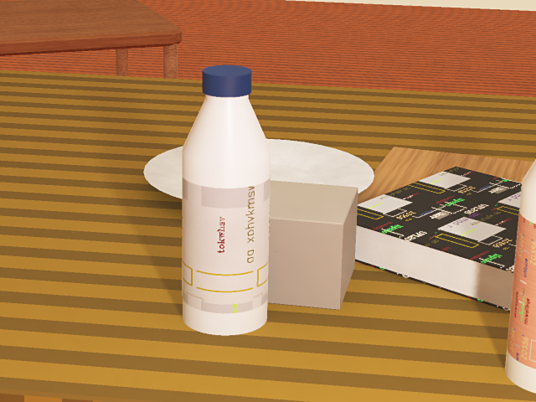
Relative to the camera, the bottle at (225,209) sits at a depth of 76 centimeters.
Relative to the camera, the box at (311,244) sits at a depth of 81 centimeters.
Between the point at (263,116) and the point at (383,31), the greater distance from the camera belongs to the point at (383,31).
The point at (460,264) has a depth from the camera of 84 centimeters.
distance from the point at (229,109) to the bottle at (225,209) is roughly 6 centimeters
